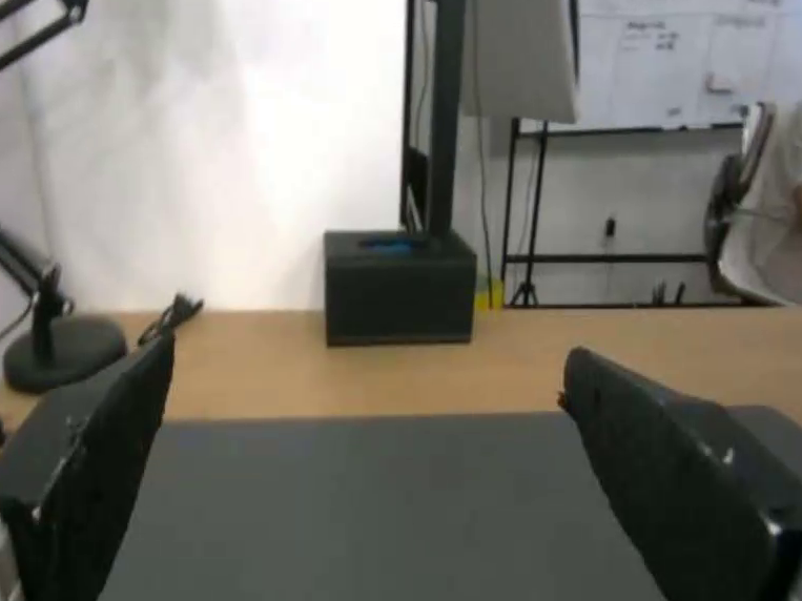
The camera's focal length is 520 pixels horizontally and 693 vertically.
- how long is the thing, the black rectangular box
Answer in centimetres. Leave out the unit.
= 19.9
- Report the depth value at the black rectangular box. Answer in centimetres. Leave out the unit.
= 68.0
